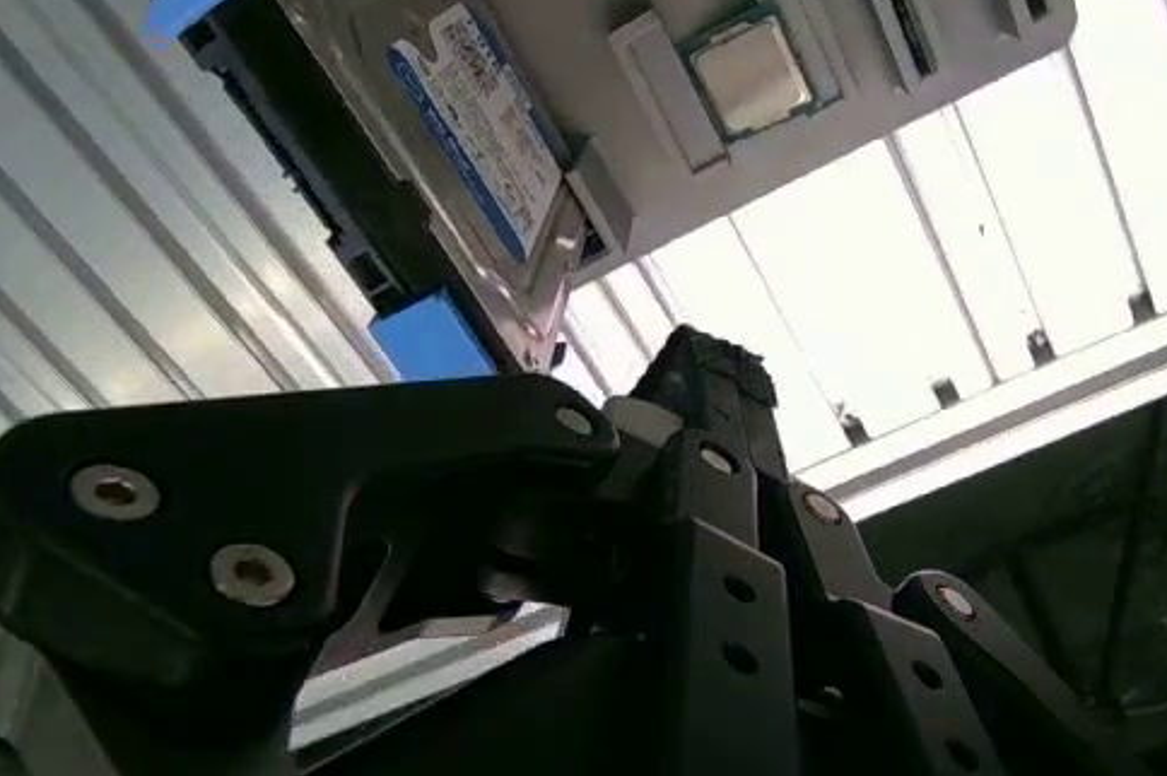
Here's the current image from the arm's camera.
1. Moving the center of a region of interest from the small square silver processor chip seen at (751, 73) over to the blue strip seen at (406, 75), is the horizontal move to the right or left?
left
2. If the small square silver processor chip seen at (751, 73) and the blue strip are sorted by x with reverse=True, which ends up last, the small square silver processor chip seen at (751, 73) or the blue strip?
the blue strip
